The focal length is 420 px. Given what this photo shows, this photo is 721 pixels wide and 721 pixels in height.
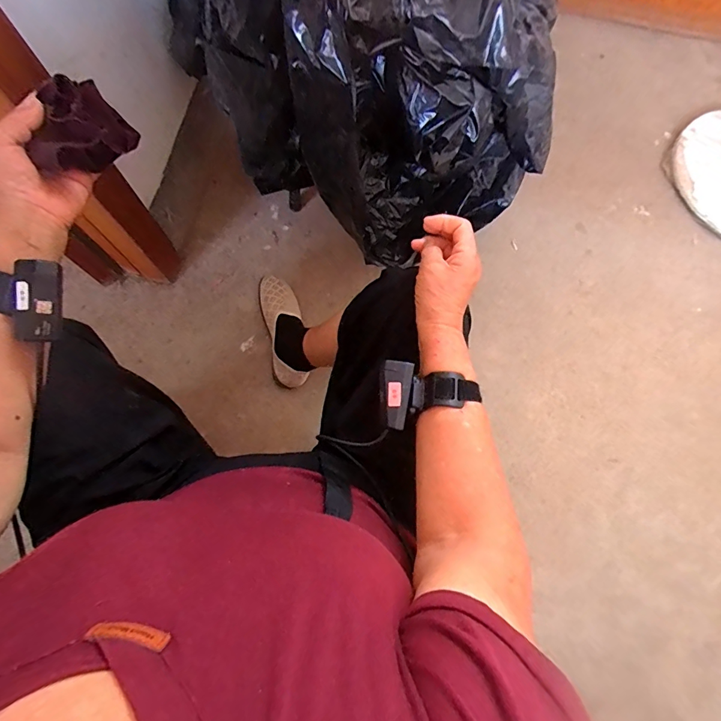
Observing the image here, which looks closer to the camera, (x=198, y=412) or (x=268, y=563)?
(x=268, y=563)

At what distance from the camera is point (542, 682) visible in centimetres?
23.3

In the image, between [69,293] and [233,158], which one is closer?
[69,293]

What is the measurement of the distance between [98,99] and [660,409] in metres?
1.110

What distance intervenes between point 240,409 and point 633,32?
57.73 inches

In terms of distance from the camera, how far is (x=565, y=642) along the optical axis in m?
0.832

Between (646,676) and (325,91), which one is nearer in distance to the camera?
(325,91)

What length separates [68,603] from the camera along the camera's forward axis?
23.3 centimetres

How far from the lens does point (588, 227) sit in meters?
1.025

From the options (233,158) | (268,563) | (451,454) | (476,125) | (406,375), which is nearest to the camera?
(268,563)

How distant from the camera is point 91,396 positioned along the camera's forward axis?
0.469 meters

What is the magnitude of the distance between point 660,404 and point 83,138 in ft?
3.619

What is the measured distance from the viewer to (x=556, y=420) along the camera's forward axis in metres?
0.901

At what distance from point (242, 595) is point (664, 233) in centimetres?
120.9

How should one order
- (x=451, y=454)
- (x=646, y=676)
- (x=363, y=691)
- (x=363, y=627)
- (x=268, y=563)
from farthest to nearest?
(x=646, y=676) > (x=451, y=454) > (x=268, y=563) > (x=363, y=627) > (x=363, y=691)

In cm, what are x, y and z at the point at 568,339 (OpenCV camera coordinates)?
(47.1, -4.7, 95.0)

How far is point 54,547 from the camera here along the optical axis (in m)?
0.289

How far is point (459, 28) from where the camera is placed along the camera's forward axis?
0.470 m

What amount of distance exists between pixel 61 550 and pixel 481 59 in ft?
2.038

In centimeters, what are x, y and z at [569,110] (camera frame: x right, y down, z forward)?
(54.7, -65.5, 109.9)

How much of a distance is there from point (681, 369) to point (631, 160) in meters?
0.548

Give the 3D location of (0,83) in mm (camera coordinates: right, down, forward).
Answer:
(-448, -345, 523)

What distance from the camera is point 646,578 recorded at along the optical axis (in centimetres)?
84.2
